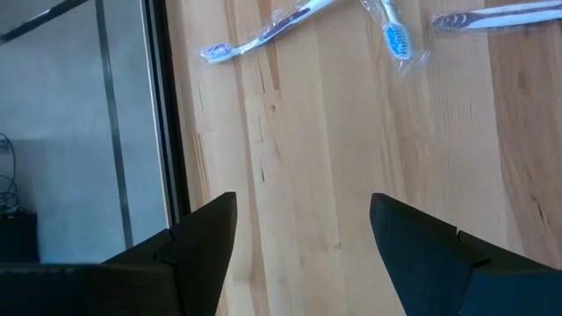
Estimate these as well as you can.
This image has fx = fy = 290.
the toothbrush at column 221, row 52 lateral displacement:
left 8 cm
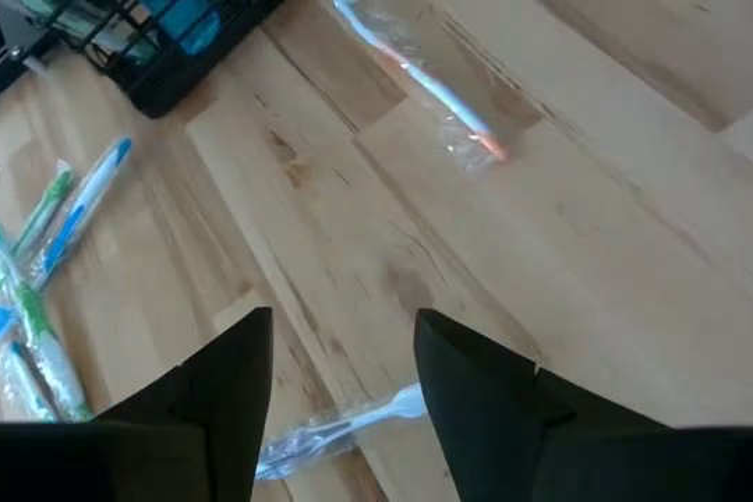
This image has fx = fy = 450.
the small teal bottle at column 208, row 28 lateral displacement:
left 9 cm
